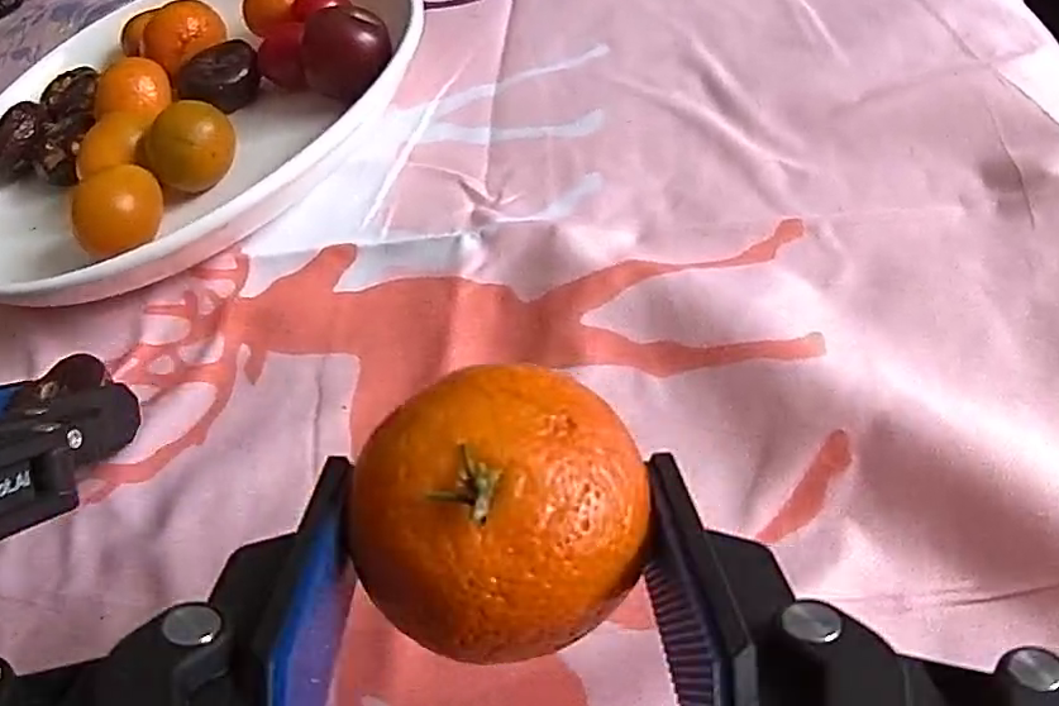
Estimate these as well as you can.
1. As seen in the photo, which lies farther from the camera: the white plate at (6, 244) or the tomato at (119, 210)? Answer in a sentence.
My answer is the white plate.
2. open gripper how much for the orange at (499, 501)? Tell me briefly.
Around 4.3 centimeters across.
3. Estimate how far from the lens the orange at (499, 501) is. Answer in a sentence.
It's about 9.7 centimeters away.
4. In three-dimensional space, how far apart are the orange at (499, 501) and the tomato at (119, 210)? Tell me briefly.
Just about 21.8 centimeters.
